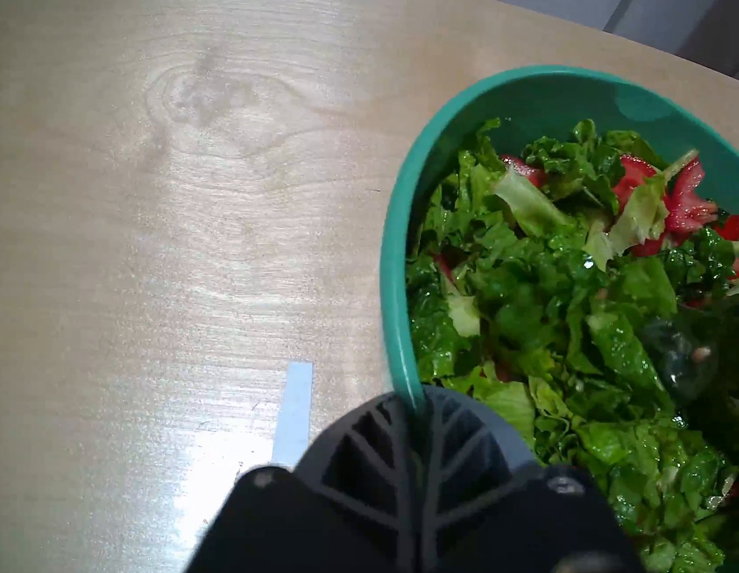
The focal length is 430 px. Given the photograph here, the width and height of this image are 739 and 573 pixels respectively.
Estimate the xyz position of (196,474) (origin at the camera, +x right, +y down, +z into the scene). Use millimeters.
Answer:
(-70, 75, 173)

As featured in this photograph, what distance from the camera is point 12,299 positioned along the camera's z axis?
0.191 meters

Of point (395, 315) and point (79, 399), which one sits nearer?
point (395, 315)

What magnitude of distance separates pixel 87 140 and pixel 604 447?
288 millimetres

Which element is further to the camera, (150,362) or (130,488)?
(150,362)

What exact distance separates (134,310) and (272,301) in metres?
0.062

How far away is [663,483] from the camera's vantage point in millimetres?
130

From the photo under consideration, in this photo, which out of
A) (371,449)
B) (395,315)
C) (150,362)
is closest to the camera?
(371,449)

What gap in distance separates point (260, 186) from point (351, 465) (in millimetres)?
179

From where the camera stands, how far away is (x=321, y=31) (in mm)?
296

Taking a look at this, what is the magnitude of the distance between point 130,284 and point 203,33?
0.612 feet

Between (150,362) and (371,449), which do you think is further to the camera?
(150,362)

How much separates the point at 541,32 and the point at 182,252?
1.122 ft

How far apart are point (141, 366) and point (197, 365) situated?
2.4 centimetres

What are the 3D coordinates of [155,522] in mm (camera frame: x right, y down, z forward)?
(-85, 92, 164)

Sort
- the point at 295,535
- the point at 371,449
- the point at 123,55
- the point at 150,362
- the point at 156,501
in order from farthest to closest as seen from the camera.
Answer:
the point at 123,55 → the point at 150,362 → the point at 156,501 → the point at 371,449 → the point at 295,535

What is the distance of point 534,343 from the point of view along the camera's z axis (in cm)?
14.6

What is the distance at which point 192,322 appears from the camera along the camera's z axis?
0.652 feet

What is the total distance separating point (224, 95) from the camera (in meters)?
0.258

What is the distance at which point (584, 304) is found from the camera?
14.6 cm

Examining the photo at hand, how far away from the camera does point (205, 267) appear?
211 mm

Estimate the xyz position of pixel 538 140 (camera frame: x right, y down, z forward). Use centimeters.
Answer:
(8.5, -7.4, 20.5)

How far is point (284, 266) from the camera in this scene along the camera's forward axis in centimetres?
21.6
